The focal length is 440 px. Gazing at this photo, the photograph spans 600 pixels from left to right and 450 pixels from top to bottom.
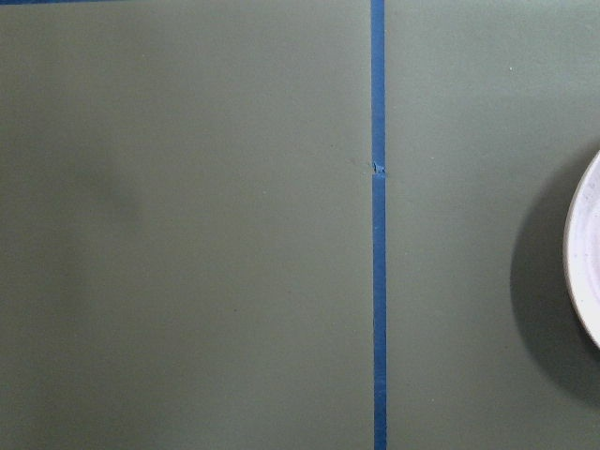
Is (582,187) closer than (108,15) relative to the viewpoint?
Yes

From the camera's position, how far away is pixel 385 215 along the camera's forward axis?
332 millimetres

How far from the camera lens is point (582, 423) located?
13.42 inches

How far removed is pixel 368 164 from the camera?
329 millimetres

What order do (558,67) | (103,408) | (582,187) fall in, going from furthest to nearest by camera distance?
(103,408) → (558,67) → (582,187)

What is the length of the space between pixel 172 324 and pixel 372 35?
0.875 feet

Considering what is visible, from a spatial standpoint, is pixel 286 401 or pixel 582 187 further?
pixel 286 401

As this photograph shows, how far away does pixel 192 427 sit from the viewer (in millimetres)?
346

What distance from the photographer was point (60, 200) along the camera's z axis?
0.34m

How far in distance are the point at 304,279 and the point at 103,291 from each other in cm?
15.6

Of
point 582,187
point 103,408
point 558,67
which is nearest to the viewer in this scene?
point 582,187

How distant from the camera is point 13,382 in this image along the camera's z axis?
34.6 cm

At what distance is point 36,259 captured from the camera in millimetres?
339

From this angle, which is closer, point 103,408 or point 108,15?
point 108,15

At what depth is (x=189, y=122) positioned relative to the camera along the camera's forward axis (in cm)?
32.8

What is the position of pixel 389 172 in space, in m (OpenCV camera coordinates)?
(0.067, -0.041, 0.329)

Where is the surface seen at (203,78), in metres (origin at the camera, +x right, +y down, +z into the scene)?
(-0.072, -0.112, 0.326)

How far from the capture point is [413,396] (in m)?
0.34

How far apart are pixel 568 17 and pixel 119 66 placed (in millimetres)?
334

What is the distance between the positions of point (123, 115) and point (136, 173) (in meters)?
0.04

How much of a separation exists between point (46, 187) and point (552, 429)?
1.436 feet

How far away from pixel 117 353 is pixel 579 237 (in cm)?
35.9

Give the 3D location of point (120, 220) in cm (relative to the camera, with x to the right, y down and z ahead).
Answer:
(-13.8, -0.5, 33.5)
